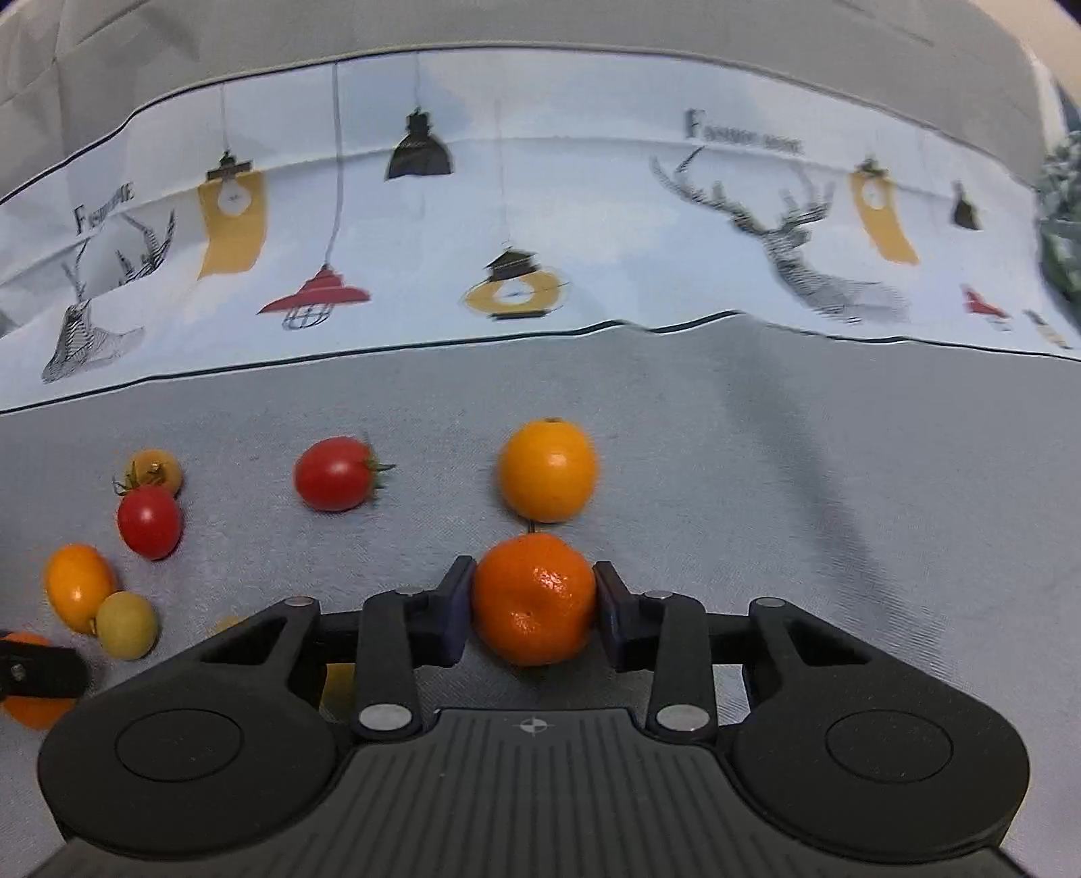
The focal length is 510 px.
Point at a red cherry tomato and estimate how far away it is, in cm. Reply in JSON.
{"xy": [148, 517], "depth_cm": 16.0}
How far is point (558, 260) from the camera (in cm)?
32.0
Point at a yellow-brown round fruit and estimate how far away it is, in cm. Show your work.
Pixel: (549, 467)
Edges: (532, 520), (562, 420)
Size in the image = √((562 − 532)² + (520 − 420)²) = 104 px
True size ≈ 3.8 cm
Distance from the camera = focal length × true size ÷ size in the image = 510 × 3.8 ÷ 104 = 18.6 cm
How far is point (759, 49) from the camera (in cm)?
32.5
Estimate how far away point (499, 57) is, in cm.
32.3
